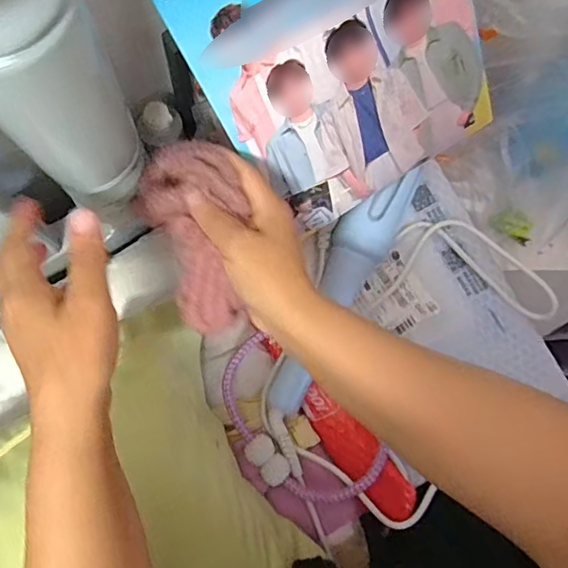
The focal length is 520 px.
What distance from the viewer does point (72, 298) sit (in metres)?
0.273

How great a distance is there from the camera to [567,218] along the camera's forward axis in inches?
23.54

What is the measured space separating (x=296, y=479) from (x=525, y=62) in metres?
0.427

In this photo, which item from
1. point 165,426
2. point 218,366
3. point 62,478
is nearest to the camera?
point 62,478

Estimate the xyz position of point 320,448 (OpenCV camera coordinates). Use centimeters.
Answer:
(3.0, 15.6, 52.6)

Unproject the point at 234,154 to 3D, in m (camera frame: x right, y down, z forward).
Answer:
(-0.039, -0.097, 0.384)

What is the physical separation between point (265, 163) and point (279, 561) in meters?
0.318

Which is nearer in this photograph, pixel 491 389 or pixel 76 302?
pixel 76 302

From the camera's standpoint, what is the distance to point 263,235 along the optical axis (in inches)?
14.24

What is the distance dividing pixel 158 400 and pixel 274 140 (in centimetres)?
22.1

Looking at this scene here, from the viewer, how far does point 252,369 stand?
1.673 feet

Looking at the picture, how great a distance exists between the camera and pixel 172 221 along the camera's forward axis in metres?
0.386

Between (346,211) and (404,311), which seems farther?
(404,311)

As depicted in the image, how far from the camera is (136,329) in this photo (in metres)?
0.435

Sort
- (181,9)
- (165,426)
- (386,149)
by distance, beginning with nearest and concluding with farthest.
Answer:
(181,9) < (165,426) < (386,149)

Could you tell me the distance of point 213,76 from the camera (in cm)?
35.6

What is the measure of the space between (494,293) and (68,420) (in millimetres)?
417

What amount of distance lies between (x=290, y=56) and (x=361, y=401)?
0.241 meters

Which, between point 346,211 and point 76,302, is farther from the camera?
point 346,211

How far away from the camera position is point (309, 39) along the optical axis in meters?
0.363

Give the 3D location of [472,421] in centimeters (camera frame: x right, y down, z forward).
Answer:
(10.6, 7.8, 33.0)

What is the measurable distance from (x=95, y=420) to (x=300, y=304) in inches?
5.86

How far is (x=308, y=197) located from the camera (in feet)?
1.465
